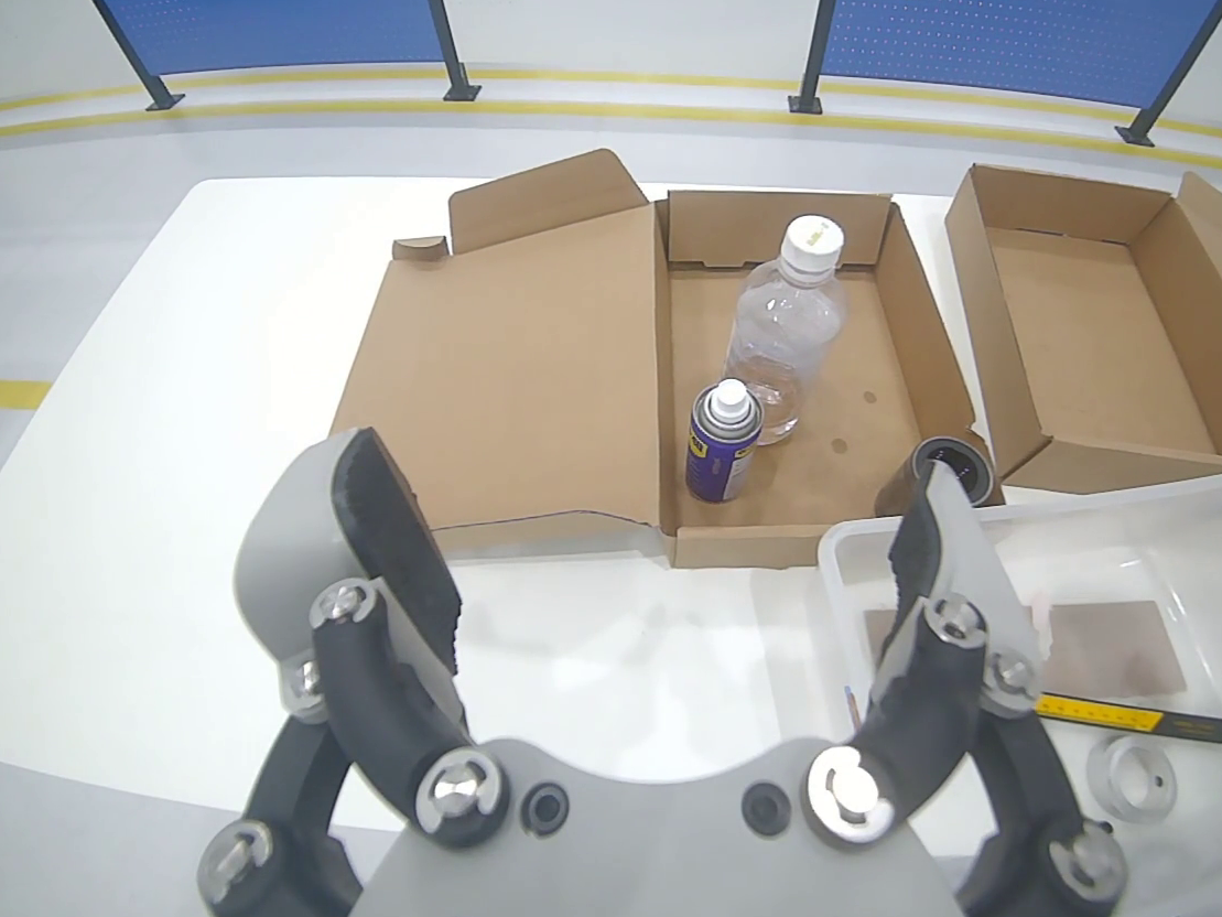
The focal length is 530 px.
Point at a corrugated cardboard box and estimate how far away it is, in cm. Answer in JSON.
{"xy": [530, 375], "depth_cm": 40.8}
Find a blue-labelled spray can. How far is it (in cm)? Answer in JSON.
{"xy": [726, 419], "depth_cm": 31.3}
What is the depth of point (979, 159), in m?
2.022
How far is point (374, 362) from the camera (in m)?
0.455
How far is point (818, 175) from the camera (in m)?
1.950
